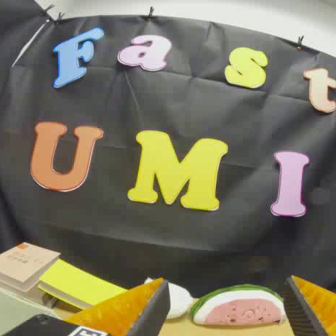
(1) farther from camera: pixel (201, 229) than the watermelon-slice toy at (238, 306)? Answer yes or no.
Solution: yes
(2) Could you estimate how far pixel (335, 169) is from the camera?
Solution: Approximately 87.3 cm.
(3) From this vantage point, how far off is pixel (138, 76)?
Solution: It's about 99.1 cm away.
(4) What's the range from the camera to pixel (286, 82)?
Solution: Roughly 95.7 cm.
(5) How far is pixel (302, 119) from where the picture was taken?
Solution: It's roughly 92.0 cm from the lens.
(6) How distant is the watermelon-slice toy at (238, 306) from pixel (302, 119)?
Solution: Approximately 91.6 cm.
